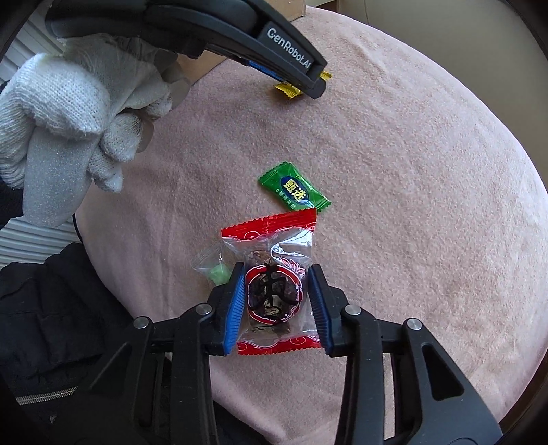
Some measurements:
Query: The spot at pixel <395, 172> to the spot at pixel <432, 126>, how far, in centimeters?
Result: I get 6.9 centimeters.
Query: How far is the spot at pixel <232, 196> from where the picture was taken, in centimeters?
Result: It's roughly 15.0 centimeters from the lens.
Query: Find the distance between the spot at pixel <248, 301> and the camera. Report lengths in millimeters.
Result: Close to 105 millimeters.
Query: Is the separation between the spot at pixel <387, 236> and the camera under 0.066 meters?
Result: no
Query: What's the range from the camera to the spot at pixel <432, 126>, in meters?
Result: It's 0.133 meters away.
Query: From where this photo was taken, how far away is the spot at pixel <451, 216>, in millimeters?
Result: Looks like 120 millimeters.
